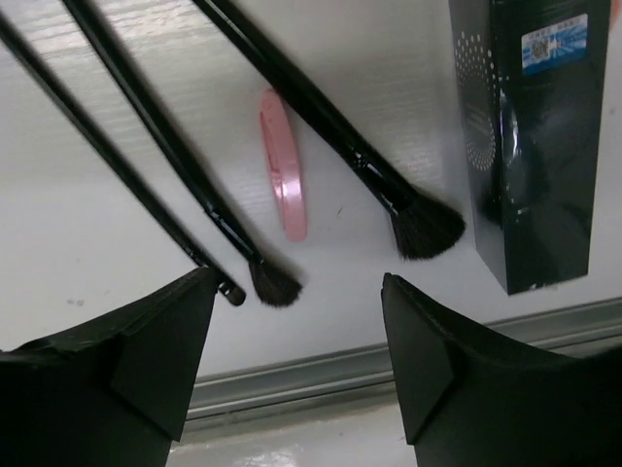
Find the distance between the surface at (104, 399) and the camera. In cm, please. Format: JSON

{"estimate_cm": 7.2}

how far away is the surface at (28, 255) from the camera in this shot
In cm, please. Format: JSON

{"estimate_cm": 20.5}

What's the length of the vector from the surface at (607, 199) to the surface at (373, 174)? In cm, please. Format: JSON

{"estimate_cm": 14.3}

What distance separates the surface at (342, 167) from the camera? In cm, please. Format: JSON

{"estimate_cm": 19.4}

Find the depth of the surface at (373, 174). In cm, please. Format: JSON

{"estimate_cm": 18.9}

